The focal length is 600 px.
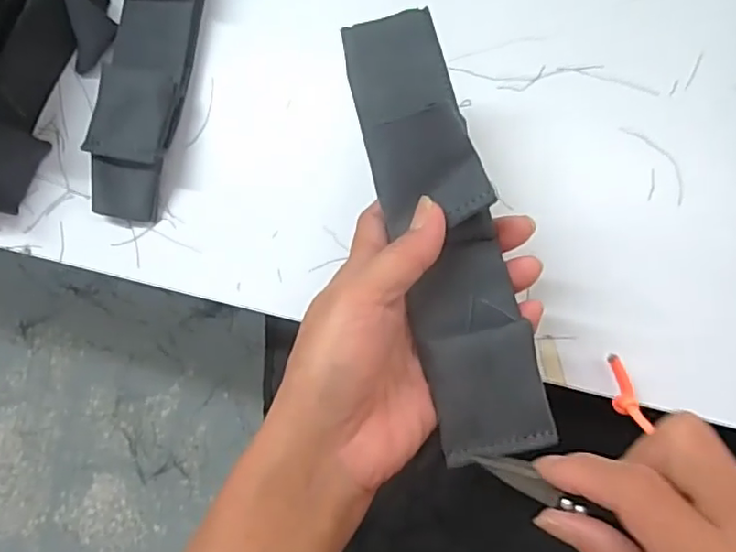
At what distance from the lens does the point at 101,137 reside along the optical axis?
33.5 cm

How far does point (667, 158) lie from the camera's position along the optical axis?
0.33m

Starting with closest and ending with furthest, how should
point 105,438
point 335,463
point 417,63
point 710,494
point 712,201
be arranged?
point 710,494 < point 335,463 < point 417,63 < point 712,201 < point 105,438

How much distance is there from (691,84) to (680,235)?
81 mm

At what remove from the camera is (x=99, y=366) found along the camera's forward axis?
117.1 centimetres

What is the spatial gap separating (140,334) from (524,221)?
1.04 metres

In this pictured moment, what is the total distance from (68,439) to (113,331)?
0.26 meters

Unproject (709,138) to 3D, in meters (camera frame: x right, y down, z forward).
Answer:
(0.181, -0.073, 0.324)

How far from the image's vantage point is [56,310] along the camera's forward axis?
1201mm

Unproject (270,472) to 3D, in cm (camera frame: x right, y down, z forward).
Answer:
(-3.6, 7.2, 21.6)

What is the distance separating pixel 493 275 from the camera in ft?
0.84

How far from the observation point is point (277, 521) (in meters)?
0.22

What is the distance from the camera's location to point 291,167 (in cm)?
34.9

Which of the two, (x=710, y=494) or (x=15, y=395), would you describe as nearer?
(x=710, y=494)

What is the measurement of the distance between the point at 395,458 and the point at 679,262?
202mm

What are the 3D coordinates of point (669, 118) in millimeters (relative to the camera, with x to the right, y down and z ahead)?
(161, -84, 326)

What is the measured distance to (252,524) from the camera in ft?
0.71

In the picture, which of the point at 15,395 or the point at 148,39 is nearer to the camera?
the point at 148,39

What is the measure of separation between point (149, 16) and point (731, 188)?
1.109ft

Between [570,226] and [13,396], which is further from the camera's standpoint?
[13,396]

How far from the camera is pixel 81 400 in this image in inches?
46.54

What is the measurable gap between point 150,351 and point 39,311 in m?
0.27

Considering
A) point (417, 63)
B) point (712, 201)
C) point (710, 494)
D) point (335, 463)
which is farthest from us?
point (712, 201)
